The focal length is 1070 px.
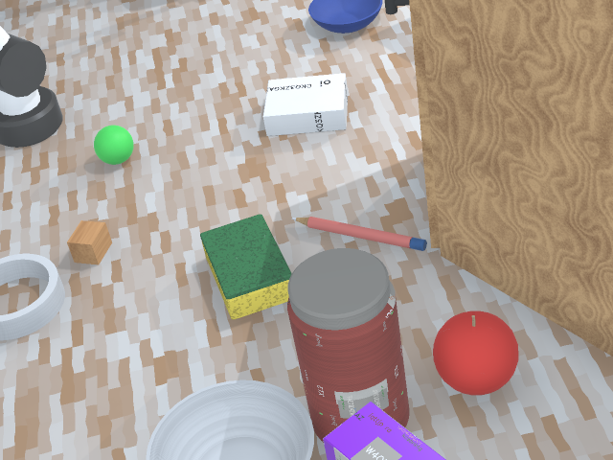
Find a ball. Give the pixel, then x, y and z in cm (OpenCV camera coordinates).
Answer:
[113,145], at (-20.6, -9.0, 114.6)

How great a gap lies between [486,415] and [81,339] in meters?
0.371

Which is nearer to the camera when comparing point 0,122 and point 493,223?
point 493,223

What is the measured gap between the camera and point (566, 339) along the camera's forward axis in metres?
0.892

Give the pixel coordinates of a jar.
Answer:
(347, 337)

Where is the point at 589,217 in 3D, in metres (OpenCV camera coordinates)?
(0.211, -0.010, 0.803)

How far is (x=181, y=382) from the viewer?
3.005ft

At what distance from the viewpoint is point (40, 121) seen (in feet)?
3.986

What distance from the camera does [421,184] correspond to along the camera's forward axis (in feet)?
3.526

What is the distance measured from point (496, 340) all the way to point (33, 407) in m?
0.397

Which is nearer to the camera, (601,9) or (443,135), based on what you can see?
(601,9)

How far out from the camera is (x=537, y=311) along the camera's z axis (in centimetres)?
91.9

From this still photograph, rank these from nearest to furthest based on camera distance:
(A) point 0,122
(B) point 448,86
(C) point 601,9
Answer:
(C) point 601,9 < (B) point 448,86 < (A) point 0,122

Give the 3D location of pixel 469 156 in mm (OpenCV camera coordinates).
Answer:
(133, -60, 877)

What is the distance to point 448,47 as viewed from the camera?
825 millimetres

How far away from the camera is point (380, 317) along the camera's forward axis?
752 millimetres

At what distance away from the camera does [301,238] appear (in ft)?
3.406

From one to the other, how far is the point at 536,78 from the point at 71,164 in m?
0.599

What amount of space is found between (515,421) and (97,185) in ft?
1.762
